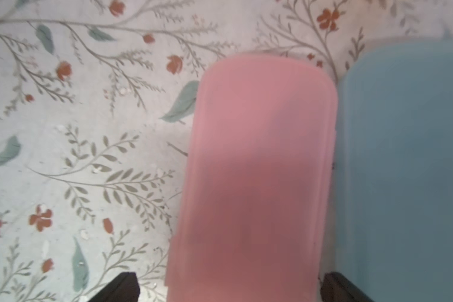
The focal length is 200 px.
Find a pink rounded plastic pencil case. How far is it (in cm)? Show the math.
Position in the image: (247, 240)
Edge pixels: (182, 200), (324, 217)
Size in the image = √((324 − 182)² + (217 − 200)²) = 143 px
Actual size ≈ 8.3 cm
Distance = focal length × actual size / size in the image = 200 × 8.3 / 143 = 11.6 cm
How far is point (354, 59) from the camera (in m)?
0.117
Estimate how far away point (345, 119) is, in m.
0.116
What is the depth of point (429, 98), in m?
0.112
